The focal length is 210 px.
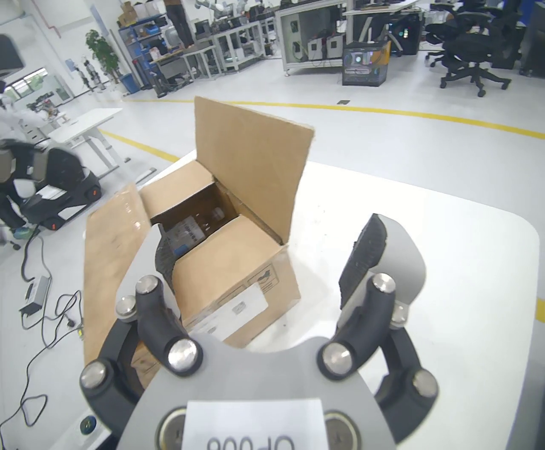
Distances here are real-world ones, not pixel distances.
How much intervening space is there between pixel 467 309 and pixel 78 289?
181.9 centimetres

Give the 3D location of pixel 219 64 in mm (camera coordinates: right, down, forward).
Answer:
(-944, -3385, 4361)

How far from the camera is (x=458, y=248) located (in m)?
0.328

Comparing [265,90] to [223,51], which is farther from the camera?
[223,51]

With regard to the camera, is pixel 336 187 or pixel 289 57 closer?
pixel 336 187

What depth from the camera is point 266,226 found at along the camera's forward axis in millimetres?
252

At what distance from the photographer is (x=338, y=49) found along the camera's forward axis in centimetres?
266.4

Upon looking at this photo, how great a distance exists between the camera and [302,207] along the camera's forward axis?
0.478 meters

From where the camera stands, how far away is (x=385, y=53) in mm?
2109

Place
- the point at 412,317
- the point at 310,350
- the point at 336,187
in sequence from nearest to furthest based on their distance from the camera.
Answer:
1. the point at 310,350
2. the point at 412,317
3. the point at 336,187

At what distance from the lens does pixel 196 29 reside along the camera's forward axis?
3931 millimetres

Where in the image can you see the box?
(233, 261)

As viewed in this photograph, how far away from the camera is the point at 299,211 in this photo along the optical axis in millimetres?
474

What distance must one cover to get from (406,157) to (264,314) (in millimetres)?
1618

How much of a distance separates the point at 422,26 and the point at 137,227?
14.372 ft

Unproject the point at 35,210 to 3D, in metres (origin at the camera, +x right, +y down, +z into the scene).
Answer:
(-1.969, -0.067, 1.665)

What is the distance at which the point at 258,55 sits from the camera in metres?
4.405

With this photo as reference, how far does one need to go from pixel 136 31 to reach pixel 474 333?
6507mm
